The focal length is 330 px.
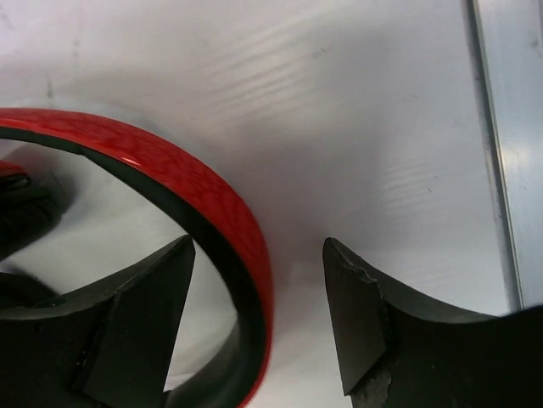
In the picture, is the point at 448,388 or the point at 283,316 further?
the point at 283,316

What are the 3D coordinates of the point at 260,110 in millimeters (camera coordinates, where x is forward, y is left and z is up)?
(134, 5, 40)

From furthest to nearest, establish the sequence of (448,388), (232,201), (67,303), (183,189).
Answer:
(232,201)
(183,189)
(67,303)
(448,388)

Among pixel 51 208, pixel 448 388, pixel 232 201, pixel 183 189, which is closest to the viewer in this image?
pixel 448 388

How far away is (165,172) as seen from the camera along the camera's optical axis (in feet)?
0.36

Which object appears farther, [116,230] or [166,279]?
[116,230]

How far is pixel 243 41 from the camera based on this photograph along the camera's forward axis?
4.94 inches

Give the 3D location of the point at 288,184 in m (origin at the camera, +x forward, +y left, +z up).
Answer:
(0.144, -0.007, 0.011)

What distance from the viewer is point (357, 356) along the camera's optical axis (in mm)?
95

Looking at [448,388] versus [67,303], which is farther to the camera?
[67,303]

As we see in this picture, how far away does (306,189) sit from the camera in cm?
14.4

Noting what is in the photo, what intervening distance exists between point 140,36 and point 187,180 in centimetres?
6.6

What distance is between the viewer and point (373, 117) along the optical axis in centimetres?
12.9

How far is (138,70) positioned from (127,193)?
0.06m

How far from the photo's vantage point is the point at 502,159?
0.13 m

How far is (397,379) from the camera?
7.0 cm

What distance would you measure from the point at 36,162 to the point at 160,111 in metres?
0.07

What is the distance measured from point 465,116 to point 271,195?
8.2 cm

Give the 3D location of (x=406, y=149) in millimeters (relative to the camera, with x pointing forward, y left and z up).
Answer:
(131, -53, 24)

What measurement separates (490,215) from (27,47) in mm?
207

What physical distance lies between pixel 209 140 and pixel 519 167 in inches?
4.99

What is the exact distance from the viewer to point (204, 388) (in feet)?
0.52

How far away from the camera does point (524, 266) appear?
0.476 ft
